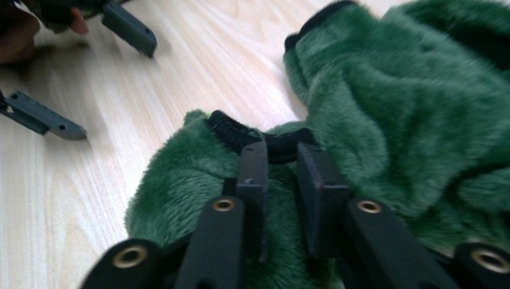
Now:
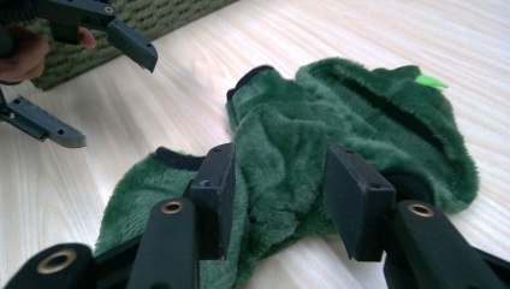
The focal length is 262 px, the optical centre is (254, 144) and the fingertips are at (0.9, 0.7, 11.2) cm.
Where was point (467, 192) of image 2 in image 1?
out of view
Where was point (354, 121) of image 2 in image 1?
[493, 83]
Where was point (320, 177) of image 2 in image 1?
[460, 169]
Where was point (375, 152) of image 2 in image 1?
out of view
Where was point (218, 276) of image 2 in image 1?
out of view
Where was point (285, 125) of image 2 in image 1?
[390, 87]
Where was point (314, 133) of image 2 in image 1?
[447, 99]
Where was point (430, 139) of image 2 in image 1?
out of view
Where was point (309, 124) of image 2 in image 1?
[434, 86]
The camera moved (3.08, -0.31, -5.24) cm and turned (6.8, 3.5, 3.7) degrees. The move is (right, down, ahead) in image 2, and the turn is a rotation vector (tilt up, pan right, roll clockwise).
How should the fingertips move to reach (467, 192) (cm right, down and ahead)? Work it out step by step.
Match in image 1: out of view, so can't triangulate
Estimated depth ≈ 16.0 cm
Right of the camera = (x - centre x) * depth / focal length = (467 - 254) * 16.0 / 262 = 13.0 cm
Down from the camera = (y - centre y) * depth / focal length = (192 - 144) * 16.0 / 262 = 2.9 cm
Offset = (right, down, depth) - fingertips = (13.0, 2.9, 16.0) - (0.9, 0.7, 11.2) = (12.1, 2.2, 4.8) cm
Between the fingers? no
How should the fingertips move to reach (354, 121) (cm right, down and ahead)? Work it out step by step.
Match in image 1: (493, 83)
Lens distortion: small
Corrected for the turn = (493, 83) rotated by (-6.8, -3.5, -3.7) degrees = (457, 104)
Disparity in x = 457 - 354 = 103 px
Pixels from centre = 457 - 254 = 203 px
Depth = (focal length * move right - pixels from centre * move ahead) / disparity = (262 * 3.08 - 203 * (-5.24)) / 103 = (806.96 - (-1063.72)) / 103 = 1870.68 / 103 = 18.2 cm
Right of the camera = (x - centre x) * depth / focal length = (354 - 254) * 18.2 / 262 = 6.9 cm
Down from the camera = (y - centre y) * depth / focal length = (121 - 144) * 18.2 / 262 = -1.6 cm
Offset = (right, down, depth) - fingertips = (6.9, -1.6, 18.2) - (0.9, 0.7, 11.2) = (6.0, -2.3, 7.0) cm
Between the fingers? no
